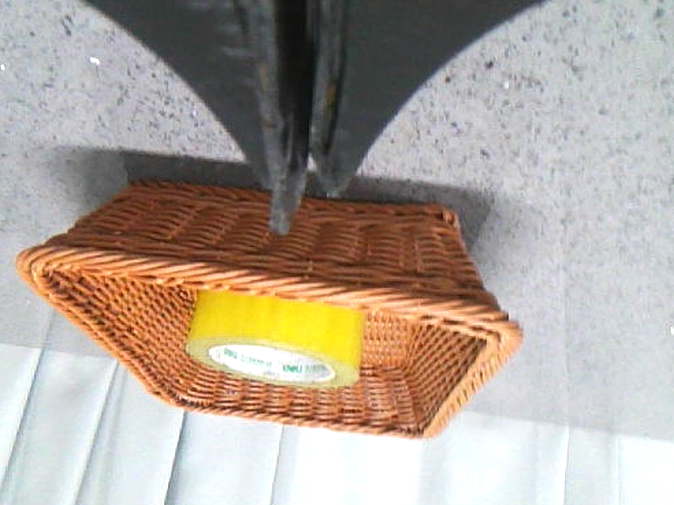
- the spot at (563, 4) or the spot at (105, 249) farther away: The spot at (105, 249)
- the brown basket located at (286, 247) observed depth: 30.5 cm
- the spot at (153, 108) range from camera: 29.4 cm
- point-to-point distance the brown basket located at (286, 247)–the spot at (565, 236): 15.0 cm
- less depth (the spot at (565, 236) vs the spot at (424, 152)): The spot at (424, 152)
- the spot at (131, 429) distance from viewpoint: 74.9 cm
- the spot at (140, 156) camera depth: 33.4 cm
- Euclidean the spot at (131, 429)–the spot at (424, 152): 58.1 cm
